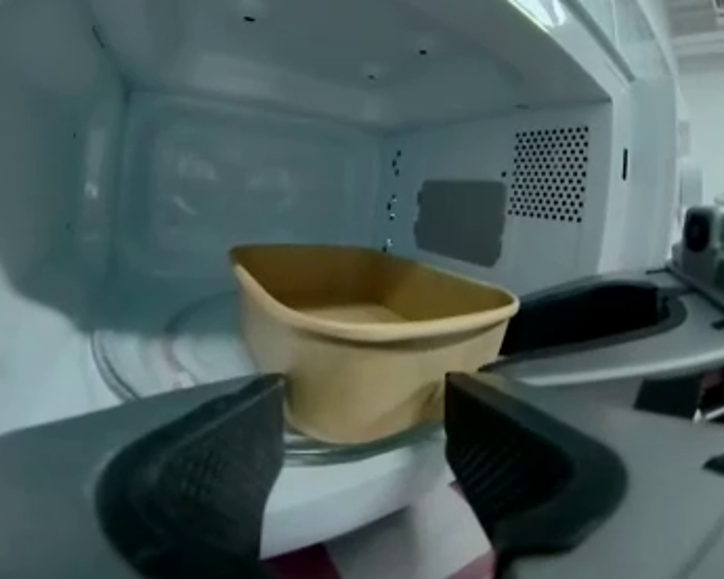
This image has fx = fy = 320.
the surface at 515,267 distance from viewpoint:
23 cm
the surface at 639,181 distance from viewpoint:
17 cm
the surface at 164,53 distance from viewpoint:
16 cm
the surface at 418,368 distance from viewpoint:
10 cm
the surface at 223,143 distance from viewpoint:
29 cm
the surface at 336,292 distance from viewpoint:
20 cm
